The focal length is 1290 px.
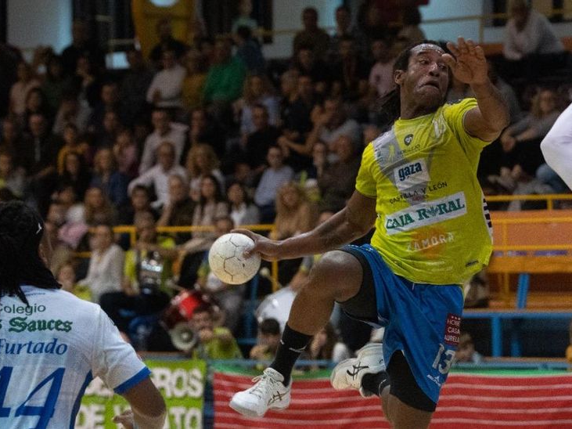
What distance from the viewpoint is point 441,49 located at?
676 cm

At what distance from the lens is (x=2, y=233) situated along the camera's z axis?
487 centimetres

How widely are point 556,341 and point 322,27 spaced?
9675 mm

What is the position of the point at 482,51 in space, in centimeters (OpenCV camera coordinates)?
(85, -71, 559)

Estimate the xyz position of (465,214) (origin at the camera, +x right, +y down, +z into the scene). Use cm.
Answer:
(91, 0, 657)

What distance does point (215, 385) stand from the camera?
11284 mm

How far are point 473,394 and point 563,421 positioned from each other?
751 mm

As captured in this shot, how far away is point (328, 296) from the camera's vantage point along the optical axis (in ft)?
21.4

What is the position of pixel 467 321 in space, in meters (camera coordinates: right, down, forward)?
(1.89, 1.12, 13.43)

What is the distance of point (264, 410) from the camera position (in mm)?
6710

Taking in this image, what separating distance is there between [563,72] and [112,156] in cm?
593

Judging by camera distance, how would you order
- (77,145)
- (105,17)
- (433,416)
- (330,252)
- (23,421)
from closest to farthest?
(23,421)
(330,252)
(433,416)
(77,145)
(105,17)

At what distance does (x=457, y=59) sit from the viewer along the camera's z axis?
18.6 ft

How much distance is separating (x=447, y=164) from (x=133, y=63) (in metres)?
13.1

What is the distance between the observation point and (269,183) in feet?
50.4

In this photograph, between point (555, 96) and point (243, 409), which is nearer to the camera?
point (243, 409)

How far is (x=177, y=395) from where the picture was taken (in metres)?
11.5

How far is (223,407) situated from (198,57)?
7989 mm

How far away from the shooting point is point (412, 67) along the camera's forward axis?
22.1 ft

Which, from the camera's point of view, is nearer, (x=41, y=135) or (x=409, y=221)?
(x=409, y=221)

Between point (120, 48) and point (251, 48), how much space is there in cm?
588

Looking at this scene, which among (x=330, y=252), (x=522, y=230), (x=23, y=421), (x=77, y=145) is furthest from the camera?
(x=77, y=145)

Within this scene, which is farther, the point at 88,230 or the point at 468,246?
the point at 88,230
